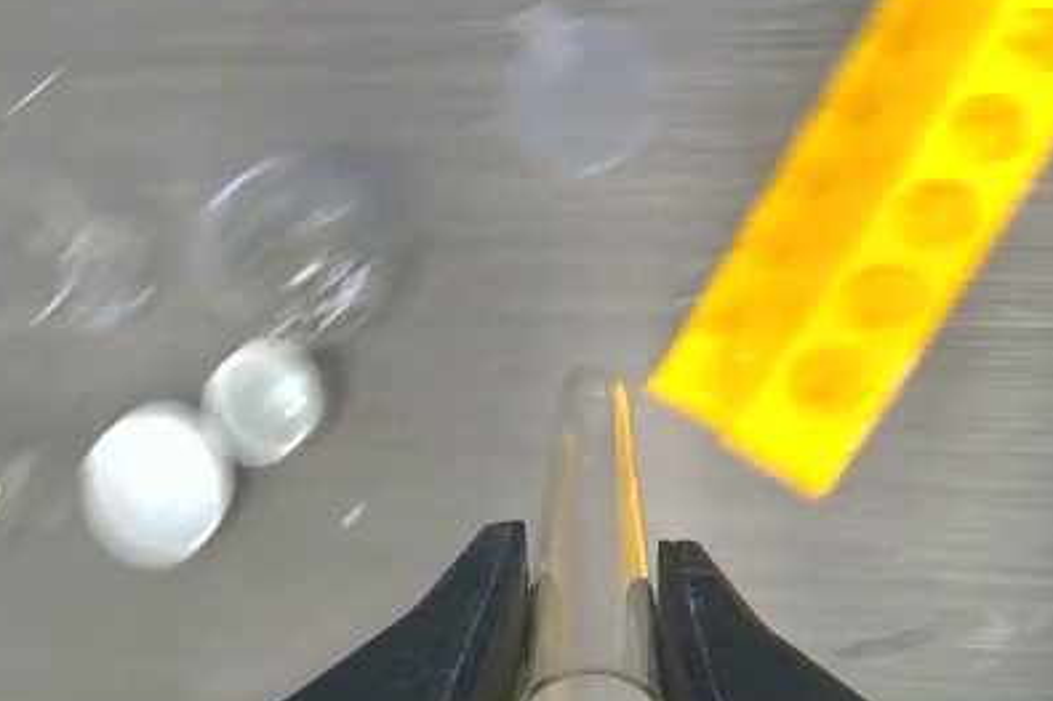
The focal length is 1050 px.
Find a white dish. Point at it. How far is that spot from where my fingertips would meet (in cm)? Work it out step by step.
Where the fingertips would meet: pixel (589, 560), depth ≈ 14.9 cm
White dish: pixel (158, 475), depth ≈ 45.3 cm
Ahead = object depth - fingertip depth = 45.3 - 14.9 = 30.4 cm
Right of the fingertips ≈ -19.3 cm
Down from the fingertips ≈ 0.0 cm
Straight-line distance = sqrt(ahead^2 + right^2 + down^2) = sqrt(30.4^2 + (-19.3)^2 + 0.0^2) = 36.0 cm
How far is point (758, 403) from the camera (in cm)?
34.5
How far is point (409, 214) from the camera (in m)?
0.450
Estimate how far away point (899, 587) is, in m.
0.434
